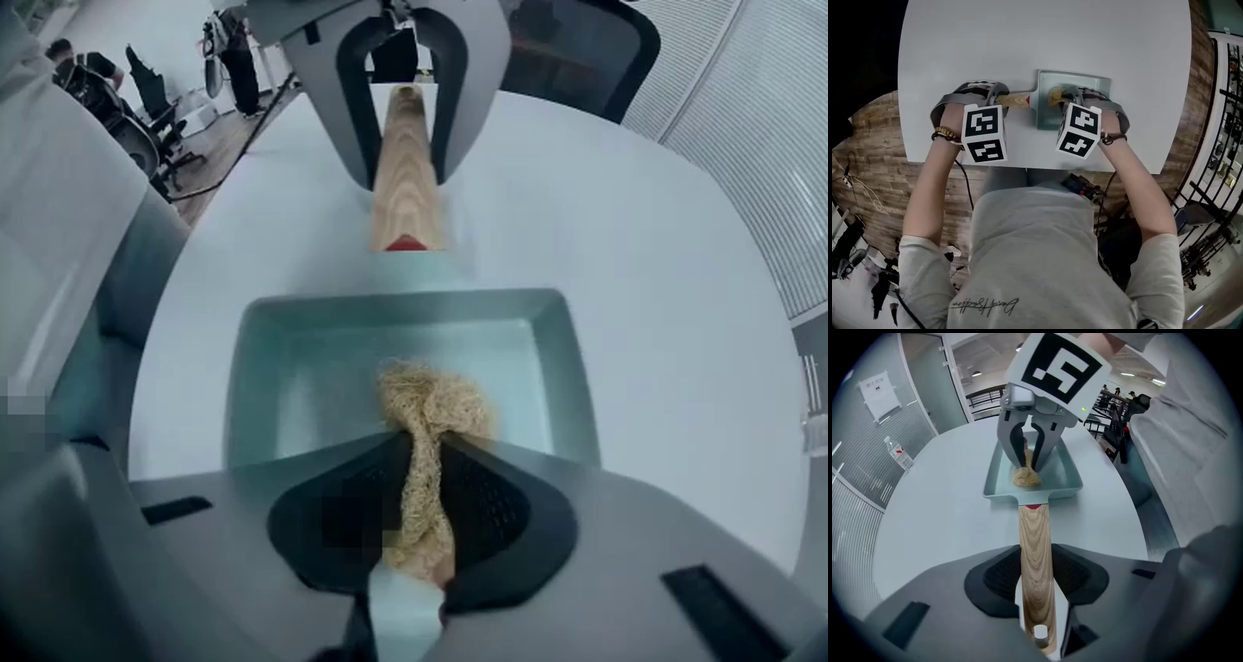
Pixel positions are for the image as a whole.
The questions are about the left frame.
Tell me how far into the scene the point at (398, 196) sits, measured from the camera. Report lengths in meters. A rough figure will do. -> Around 0.11 m.
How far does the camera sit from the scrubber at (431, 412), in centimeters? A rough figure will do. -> It's roughly 11 cm from the lens.
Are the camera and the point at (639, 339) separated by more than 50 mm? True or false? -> True.
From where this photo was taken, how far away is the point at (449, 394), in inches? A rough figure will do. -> 4 in.
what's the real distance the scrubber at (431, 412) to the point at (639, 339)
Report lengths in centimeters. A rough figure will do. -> Looks like 16 cm.
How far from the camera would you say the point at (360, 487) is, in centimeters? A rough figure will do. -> 7 cm.
